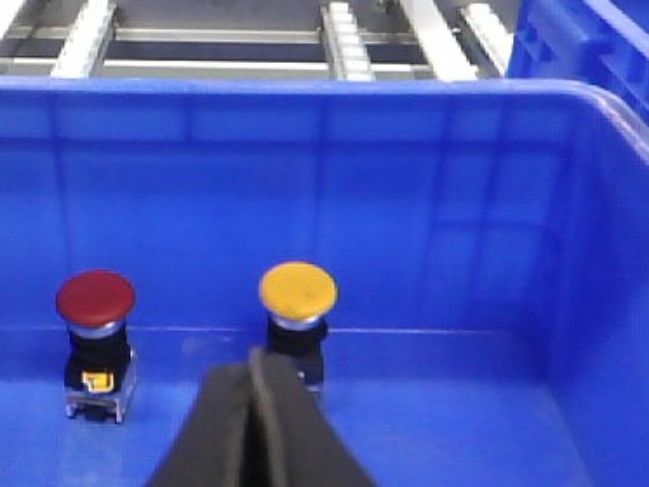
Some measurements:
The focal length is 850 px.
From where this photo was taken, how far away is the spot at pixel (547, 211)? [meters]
0.483 m
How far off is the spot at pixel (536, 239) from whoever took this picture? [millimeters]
496 mm
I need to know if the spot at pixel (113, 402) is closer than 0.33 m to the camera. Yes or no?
no
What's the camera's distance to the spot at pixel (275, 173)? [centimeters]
45.7 cm
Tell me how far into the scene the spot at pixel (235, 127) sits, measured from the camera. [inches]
17.3 in
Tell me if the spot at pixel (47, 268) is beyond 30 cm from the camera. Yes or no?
yes
